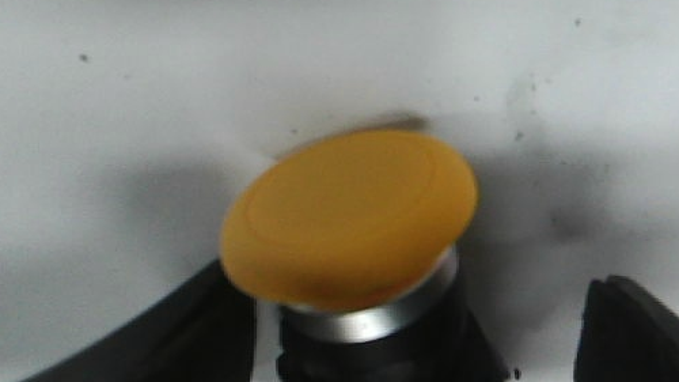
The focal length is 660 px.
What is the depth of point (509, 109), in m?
0.121
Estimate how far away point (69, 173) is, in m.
0.106
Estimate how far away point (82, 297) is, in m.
0.114
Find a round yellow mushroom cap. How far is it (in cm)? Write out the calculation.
Position in the image: (346, 223)
Endpoints: (221, 260), (475, 184)
Apparent size = √((475 − 221)² + (260 − 184)²) = 265 px
Actual size ≈ 3.9 cm
Depth = focal length × actual size / apparent size = 660 × 3.9 / 265 = 9.7 cm
